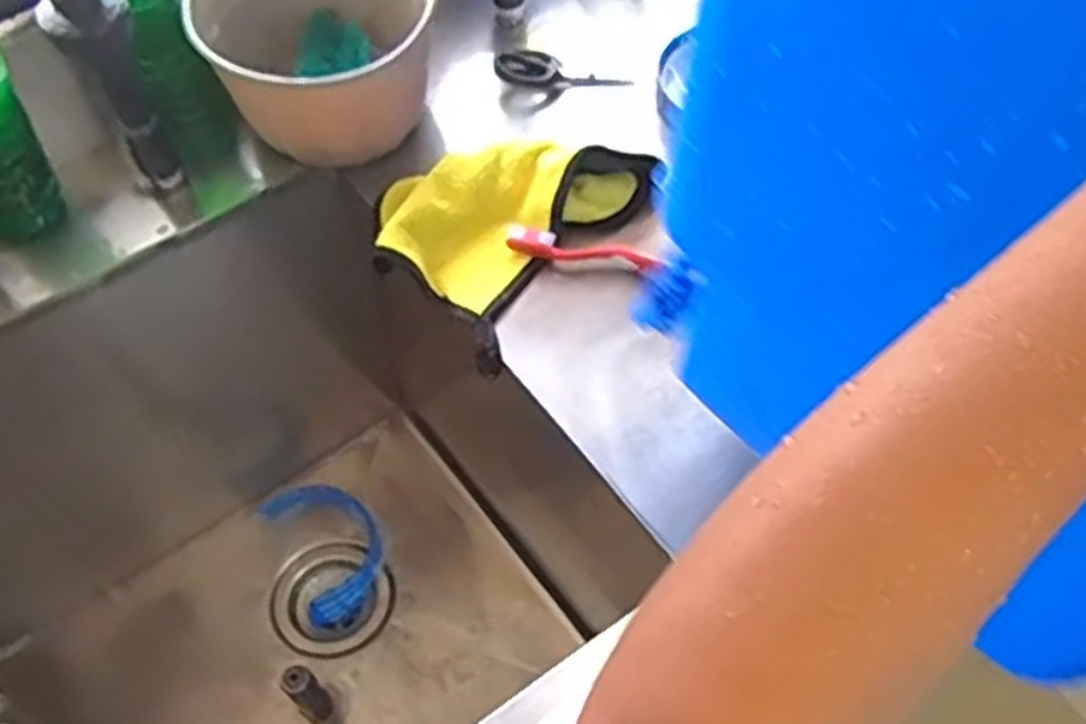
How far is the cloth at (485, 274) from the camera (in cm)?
68.5
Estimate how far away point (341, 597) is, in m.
0.94
